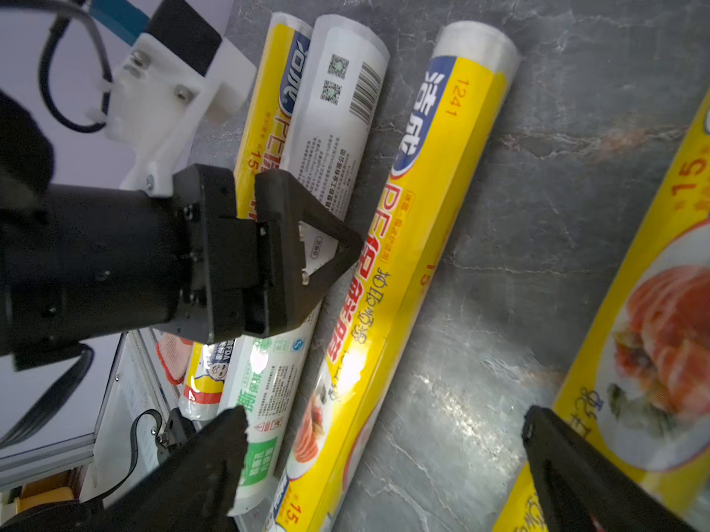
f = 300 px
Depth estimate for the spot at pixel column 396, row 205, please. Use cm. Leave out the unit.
14.2
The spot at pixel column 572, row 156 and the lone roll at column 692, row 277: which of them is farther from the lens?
spot at pixel column 572, row 156
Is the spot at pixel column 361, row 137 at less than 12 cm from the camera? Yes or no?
no
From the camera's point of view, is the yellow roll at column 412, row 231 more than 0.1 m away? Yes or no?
yes
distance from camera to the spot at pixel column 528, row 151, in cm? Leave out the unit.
13.7
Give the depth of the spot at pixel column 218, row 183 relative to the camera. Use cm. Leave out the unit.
11.8
